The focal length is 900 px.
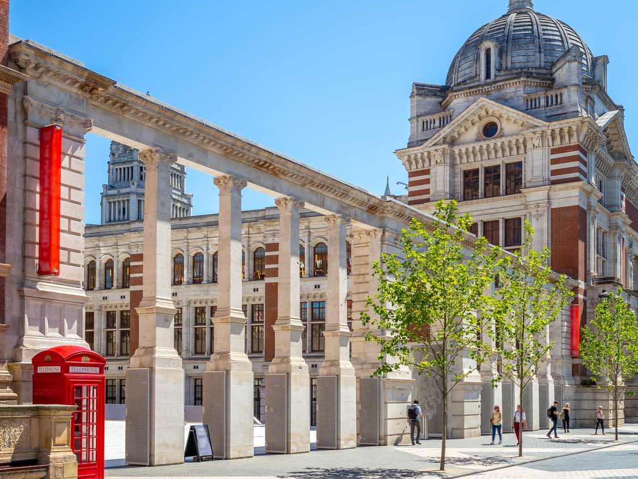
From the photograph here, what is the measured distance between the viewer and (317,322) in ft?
206

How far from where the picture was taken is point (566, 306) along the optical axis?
48124mm

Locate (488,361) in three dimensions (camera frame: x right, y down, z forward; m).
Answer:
(7.93, 5.72, 41.86)

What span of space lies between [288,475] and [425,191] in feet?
137

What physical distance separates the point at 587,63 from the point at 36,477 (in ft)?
187

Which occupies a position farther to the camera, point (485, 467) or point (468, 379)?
point (468, 379)

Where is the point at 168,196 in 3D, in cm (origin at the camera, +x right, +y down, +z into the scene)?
(-431, -125, 2609)

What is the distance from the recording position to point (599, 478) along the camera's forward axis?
78.0 ft

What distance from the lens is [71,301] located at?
21.8 m

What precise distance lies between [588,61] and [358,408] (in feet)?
138

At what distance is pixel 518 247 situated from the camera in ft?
187

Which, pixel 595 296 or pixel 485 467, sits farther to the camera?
pixel 595 296

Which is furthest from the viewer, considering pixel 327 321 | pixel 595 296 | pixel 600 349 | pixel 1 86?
pixel 595 296

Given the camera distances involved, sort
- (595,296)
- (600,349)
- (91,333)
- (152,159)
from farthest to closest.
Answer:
(91,333), (595,296), (600,349), (152,159)

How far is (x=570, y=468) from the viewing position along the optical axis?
2674 cm

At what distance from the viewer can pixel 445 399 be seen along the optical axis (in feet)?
85.3

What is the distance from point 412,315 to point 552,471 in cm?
603

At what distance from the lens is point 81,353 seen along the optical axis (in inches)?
783

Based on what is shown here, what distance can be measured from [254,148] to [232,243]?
3.10m

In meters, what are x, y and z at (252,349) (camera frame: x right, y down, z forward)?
(-4.56, 7.62, 62.82)

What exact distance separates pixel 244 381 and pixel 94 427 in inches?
307

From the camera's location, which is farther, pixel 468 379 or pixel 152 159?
pixel 468 379

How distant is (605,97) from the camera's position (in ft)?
211
